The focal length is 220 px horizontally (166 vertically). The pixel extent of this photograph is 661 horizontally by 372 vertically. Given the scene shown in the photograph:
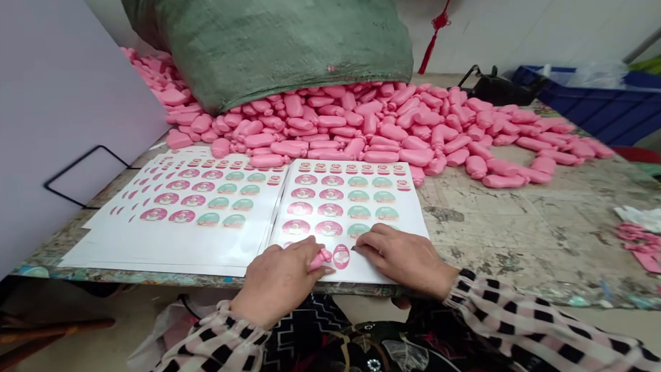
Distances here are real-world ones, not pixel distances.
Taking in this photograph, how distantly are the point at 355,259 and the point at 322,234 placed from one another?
71mm

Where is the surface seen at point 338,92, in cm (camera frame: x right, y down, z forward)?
(1.9, -31.2, 60.1)

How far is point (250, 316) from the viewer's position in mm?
200

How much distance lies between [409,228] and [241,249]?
27.9 centimetres

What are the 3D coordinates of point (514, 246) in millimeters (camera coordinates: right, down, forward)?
(311, 138, 375)

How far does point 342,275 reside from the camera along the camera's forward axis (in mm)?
302

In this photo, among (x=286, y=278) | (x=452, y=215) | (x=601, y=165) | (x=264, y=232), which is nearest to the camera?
(x=286, y=278)

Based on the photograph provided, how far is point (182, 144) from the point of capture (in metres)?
0.57

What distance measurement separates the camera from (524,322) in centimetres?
19.7

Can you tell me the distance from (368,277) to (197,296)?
42.4 cm

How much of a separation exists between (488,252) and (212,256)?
1.483 feet

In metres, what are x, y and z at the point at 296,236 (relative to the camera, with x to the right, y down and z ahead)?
(-0.054, 0.108, 0.348)

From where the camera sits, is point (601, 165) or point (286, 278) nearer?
point (286, 278)

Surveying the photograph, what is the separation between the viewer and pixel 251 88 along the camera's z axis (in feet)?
1.77

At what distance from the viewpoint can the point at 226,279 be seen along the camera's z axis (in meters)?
0.32

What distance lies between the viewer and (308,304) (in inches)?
14.32

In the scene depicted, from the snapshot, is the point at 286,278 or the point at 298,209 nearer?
the point at 286,278

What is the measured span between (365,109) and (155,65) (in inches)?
33.01

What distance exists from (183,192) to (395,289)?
455 mm

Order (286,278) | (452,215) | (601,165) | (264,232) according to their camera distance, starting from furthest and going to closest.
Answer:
1. (601,165)
2. (452,215)
3. (264,232)
4. (286,278)

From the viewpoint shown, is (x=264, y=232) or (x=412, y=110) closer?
(x=264, y=232)

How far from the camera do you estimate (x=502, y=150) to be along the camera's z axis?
60.2cm

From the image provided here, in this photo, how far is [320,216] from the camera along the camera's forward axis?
382 millimetres
